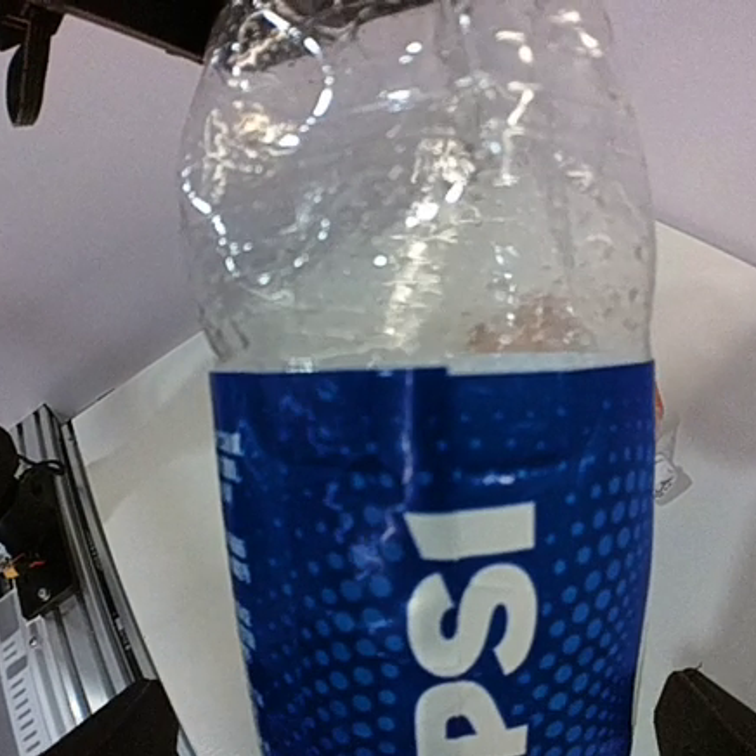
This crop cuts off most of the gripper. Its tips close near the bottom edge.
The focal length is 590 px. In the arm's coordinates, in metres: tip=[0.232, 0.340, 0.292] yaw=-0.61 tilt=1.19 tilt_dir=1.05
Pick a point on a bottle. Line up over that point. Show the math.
Bottle: pixel (418, 226)
Going straight down, the gripper lands at: (415, 718)
Gap right in the image ≈ 0.018 m
Gap up in the image ≈ 0.025 m
Image right, in the arm's axes = (cos(yaw), sin(yaw)) = (cos(-0.61), sin(-0.61)) = (0.820, -0.573)
Image up, in the arm's axes = (-sin(yaw), cos(yaw)) = (0.573, 0.820)
Move = gap right × image right + gap up × image up = 0.018 × (0.820, -0.573) + 0.025 × (0.573, 0.820) = (0.029, 0.010) m
New position = tip + move = (0.232, 0.340) + (0.029, 0.010) = (0.261, 0.350) m
Length of the move = √(0.029² + 0.010²) = 0.031 m
Lined up already (within 0.02 m)? 0.031 ≥ 0.02, so no
